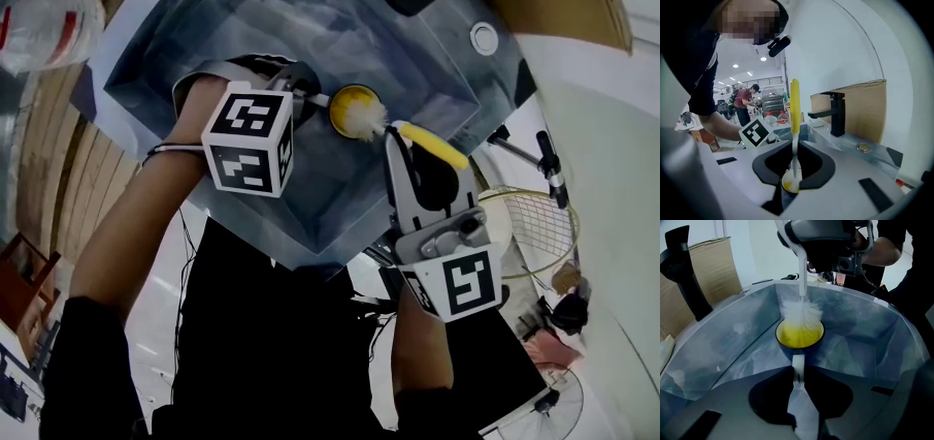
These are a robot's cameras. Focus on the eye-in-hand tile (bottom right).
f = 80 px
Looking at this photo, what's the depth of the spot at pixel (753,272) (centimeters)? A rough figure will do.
42 cm
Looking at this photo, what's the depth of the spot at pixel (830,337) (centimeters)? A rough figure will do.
21 cm
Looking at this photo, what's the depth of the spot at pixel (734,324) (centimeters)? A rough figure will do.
15 cm
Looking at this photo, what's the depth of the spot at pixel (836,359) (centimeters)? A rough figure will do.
17 cm
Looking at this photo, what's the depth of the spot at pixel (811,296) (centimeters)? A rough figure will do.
18 cm
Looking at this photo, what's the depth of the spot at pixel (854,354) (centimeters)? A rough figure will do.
17 cm
